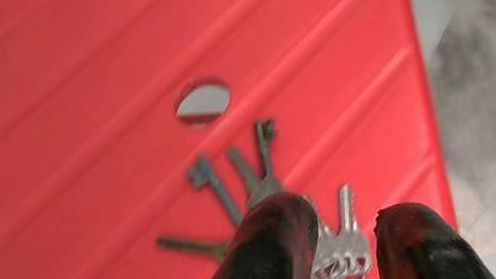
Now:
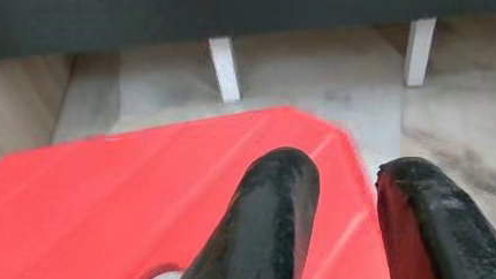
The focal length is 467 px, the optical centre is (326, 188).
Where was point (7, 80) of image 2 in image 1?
out of view
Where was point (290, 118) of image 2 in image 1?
out of view
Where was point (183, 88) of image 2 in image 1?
out of view
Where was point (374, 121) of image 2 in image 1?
out of view
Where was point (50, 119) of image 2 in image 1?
out of view
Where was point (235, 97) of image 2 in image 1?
out of view
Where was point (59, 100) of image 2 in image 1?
out of view
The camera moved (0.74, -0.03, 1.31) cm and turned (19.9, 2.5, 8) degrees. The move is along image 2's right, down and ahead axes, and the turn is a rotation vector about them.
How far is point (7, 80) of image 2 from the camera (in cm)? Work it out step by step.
In image 1: out of view, so can't triangulate
Estimated depth ≈ 80.4 cm
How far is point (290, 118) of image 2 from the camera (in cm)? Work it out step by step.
In image 1: out of view, so can't triangulate
Estimated depth ≈ 33.3 cm
